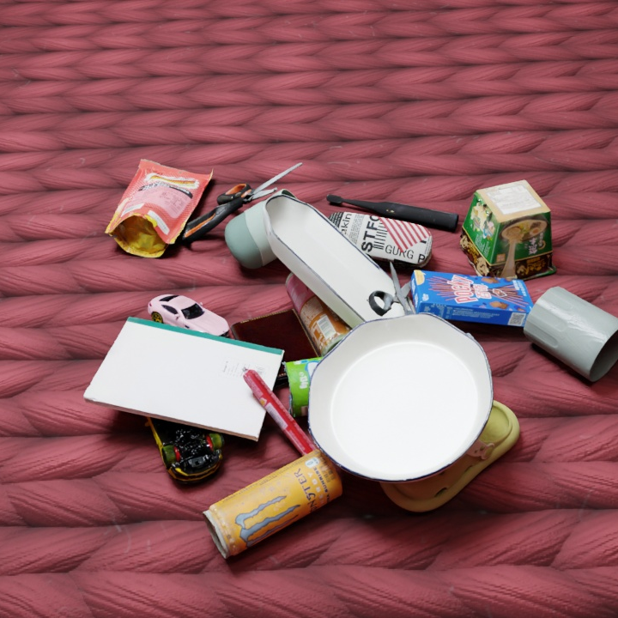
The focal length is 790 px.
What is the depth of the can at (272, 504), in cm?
85.3
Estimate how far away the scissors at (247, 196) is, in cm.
118.2
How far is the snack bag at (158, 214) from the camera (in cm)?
124.4
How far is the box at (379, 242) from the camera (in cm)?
116.1
